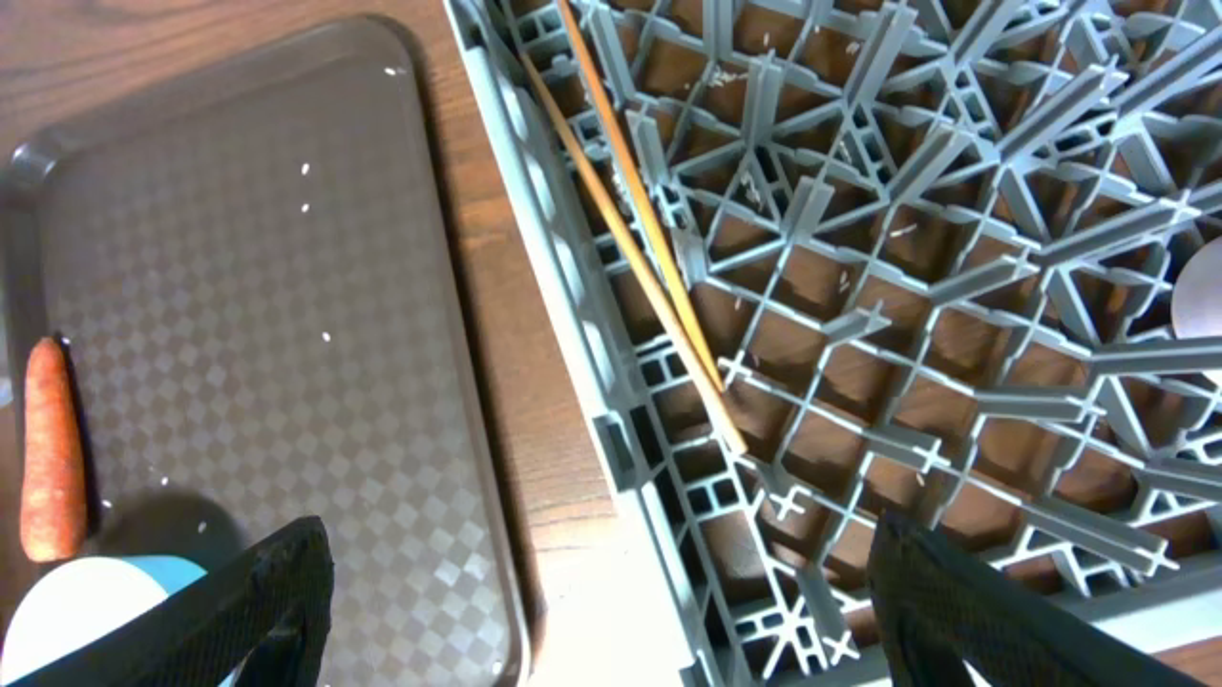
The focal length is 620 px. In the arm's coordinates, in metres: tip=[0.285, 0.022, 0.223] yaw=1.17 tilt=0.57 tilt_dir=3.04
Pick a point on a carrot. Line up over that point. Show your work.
Carrot: pixel (52, 487)
Where the gripper would land: (688, 457)
Error right in the image ≈ -0.372 m
Error up in the image ≈ -0.025 m
Image right, in the arm's axes = (cos(yaw), sin(yaw)) = (cos(1.17), sin(1.17)) = (0.390, 0.921)
Image up, in the arm's axes = (-sin(yaw), cos(yaw)) = (-0.921, 0.390)
Move = error right × image right + error up × image up = -0.372 × (0.390, 0.921) + (-0.025) × (-0.921, 0.390) = (-0.122, -0.352) m
Target = tip + move = (0.285, 0.022) + (-0.122, -0.352) = (0.163, -0.330) m
Distance to move = √((-0.122)² + (-0.352)²) = 0.373 m
Lined up to begin with (within 0.02 m)? 0.373 ≥ 0.02, so no
